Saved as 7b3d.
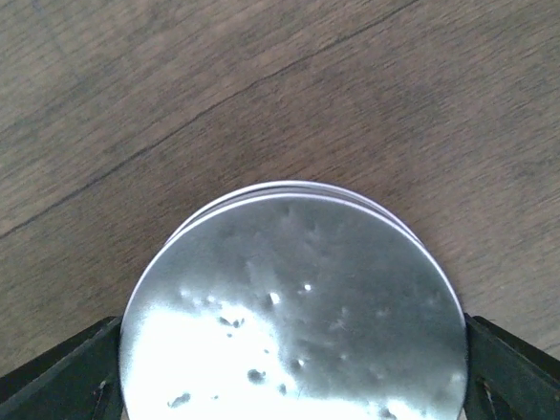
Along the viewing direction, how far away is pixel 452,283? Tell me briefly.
97 mm or so.
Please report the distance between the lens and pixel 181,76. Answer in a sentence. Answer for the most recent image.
Its depth is about 92 mm.
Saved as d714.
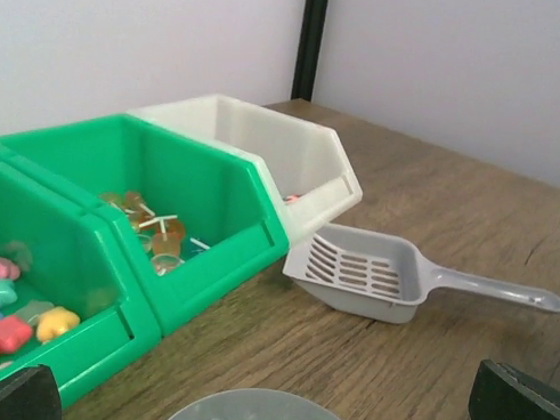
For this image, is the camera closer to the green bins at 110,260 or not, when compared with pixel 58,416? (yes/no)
No.
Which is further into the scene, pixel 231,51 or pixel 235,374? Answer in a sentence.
Pixel 231,51 is deeper.
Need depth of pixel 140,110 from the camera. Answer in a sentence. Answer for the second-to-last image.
I'd say 93 mm.
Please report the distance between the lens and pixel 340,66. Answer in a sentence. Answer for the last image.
It's about 800 mm away.
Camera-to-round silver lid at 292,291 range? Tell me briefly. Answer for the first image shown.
Around 80 mm.
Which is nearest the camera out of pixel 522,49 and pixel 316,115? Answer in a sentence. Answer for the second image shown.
Pretty sure it's pixel 522,49.
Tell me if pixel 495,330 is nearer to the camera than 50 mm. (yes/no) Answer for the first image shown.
No.
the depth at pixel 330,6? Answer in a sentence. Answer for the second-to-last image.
It's 89 mm away.
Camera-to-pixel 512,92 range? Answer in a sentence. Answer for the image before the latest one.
The camera is 91 mm from pixel 512,92.
